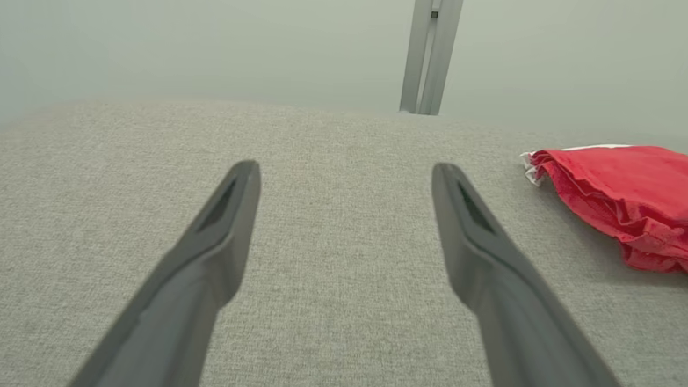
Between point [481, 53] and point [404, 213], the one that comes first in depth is point [404, 213].
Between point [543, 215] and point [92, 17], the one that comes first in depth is point [543, 215].
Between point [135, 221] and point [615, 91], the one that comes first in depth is point [135, 221].
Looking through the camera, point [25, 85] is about 80.9 cm away.
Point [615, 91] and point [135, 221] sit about 87.4 cm from each other.
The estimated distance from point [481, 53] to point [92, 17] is 71.5 cm.
